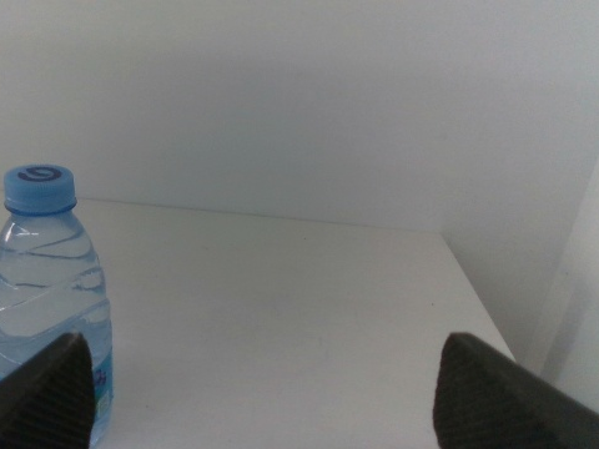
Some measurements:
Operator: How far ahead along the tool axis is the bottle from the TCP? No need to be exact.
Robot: 0.14m
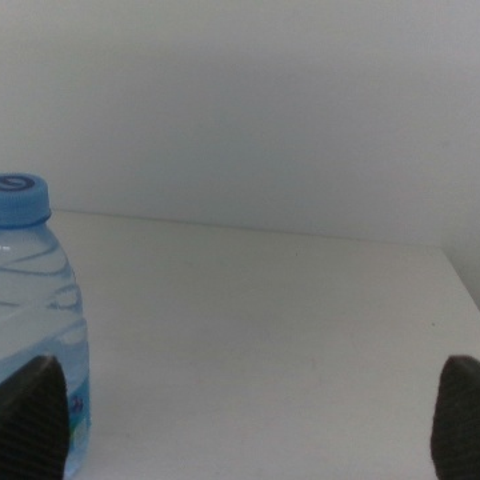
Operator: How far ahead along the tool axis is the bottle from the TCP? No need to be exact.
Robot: 0.14m
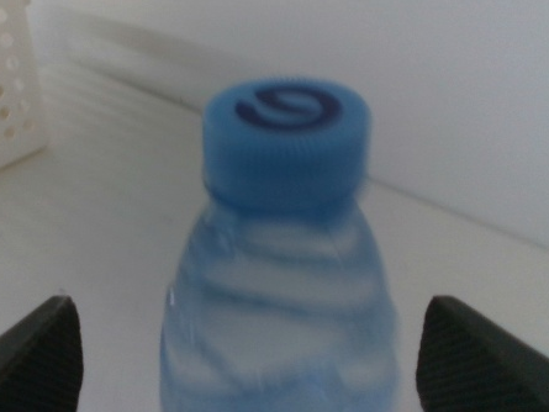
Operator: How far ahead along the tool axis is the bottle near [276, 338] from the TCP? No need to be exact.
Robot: 0.13m
